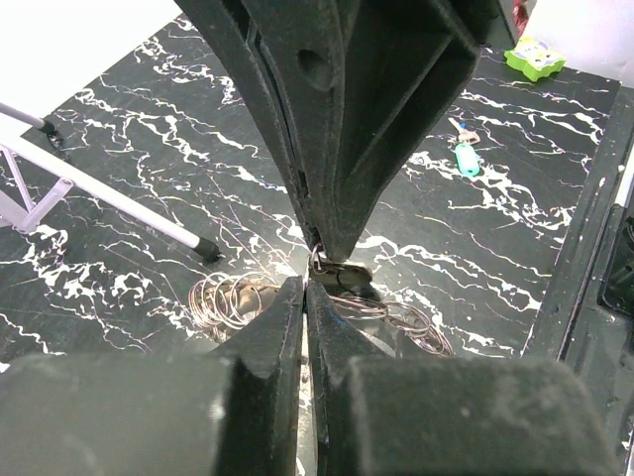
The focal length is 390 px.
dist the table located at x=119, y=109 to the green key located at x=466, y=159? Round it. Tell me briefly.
Straight line: 50 cm.

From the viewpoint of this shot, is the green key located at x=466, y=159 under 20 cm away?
No

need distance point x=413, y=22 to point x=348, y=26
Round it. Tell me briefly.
About 3 cm.

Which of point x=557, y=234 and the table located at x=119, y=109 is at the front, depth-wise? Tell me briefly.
The nearer one is point x=557, y=234.

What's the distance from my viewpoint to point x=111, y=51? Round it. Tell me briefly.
Estimated at 64 cm.

